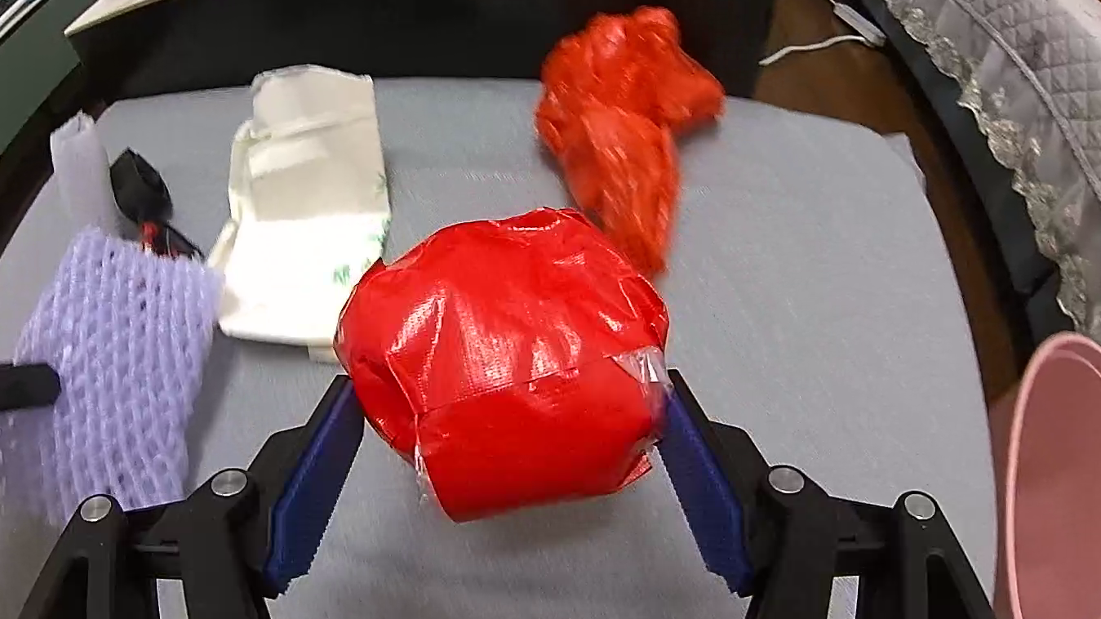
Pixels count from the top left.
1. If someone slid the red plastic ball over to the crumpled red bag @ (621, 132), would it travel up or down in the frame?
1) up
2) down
1
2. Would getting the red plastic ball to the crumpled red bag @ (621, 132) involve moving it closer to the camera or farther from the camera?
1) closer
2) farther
2
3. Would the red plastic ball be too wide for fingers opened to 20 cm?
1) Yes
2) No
2
